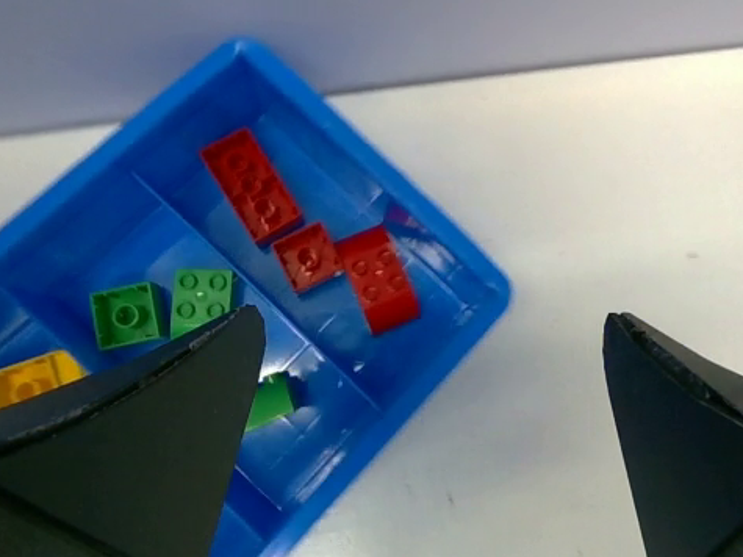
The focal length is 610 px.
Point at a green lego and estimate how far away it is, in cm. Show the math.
Location: (202, 291)
Edge pixels: (172, 303), (232, 303)
Apparent span = 232 − 172 = 60 px
Actual span ≈ 3.2 cm
Depth = focal length × actual span ÷ apparent span = 610 × 3.2 ÷ 60 = 32.5 cm
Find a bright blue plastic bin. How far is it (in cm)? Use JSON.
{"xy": [139, 212], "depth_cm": 35.0}
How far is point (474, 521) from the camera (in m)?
0.365
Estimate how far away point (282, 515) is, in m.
0.342
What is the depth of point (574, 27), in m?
0.384
